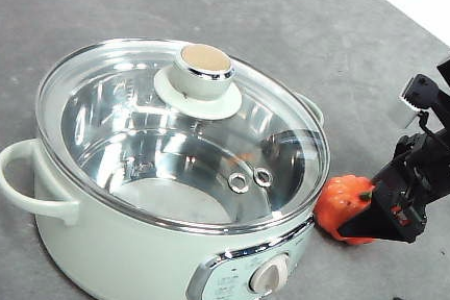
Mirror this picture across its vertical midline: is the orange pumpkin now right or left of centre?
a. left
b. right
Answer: a.
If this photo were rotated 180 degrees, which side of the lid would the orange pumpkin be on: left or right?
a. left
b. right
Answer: a.
